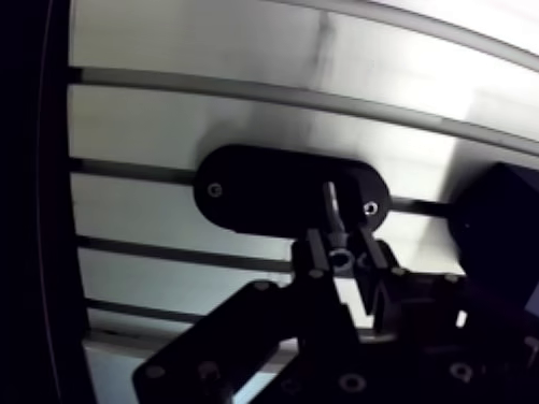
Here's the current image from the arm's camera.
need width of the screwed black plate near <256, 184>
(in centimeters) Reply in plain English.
Something like 4.4 cm.
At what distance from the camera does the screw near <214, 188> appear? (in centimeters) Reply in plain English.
It's about 20.8 cm away.
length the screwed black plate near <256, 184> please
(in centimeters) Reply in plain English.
10.4 cm.
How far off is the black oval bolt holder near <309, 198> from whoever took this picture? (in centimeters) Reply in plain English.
21.1 cm, roughly.
